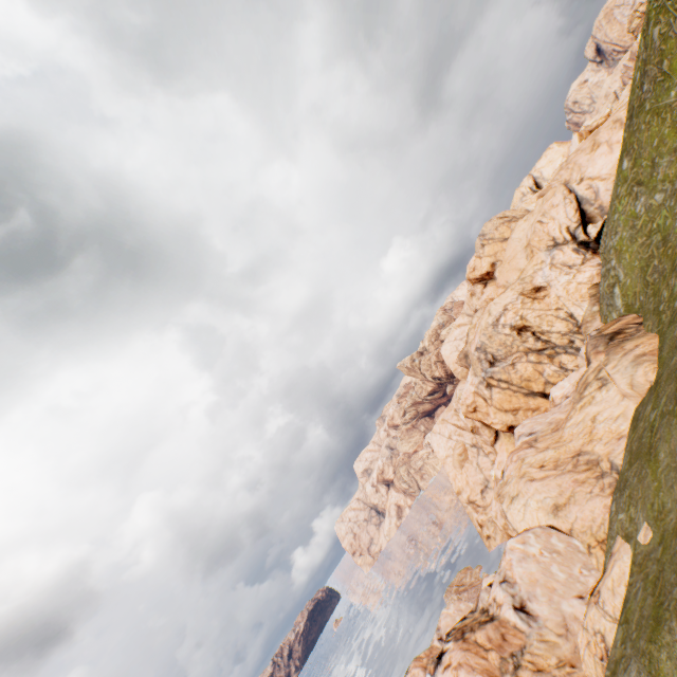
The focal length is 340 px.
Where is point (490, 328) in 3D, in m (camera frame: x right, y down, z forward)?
(22.07, -1.46, 49.22)

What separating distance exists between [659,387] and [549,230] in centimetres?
3443

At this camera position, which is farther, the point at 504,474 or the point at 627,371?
the point at 504,474

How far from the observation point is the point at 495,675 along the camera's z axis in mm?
15891

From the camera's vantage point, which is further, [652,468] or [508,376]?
[508,376]

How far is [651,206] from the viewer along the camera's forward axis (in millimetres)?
28641

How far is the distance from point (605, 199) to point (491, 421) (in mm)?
33284

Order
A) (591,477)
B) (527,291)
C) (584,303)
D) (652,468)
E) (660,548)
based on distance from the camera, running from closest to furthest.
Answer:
(660,548) < (652,468) < (591,477) < (584,303) < (527,291)

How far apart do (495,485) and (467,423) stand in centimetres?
1071

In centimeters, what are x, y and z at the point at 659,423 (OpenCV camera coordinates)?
(1563, 415, 1648)

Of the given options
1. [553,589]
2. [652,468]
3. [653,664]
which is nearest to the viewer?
[653,664]

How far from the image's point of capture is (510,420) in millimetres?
49438

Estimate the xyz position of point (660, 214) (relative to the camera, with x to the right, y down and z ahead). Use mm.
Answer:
(26138, -10086, 27469)

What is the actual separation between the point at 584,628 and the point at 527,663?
3.15 meters

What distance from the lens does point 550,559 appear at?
20.1 metres

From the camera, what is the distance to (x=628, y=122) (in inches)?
1304

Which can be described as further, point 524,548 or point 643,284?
point 643,284

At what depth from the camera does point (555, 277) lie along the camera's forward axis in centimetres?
4606

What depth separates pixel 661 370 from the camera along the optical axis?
65.9ft

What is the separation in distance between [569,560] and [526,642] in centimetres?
563

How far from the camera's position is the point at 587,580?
18516mm

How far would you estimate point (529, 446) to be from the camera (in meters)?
29.8

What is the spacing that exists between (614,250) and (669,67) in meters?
14.3
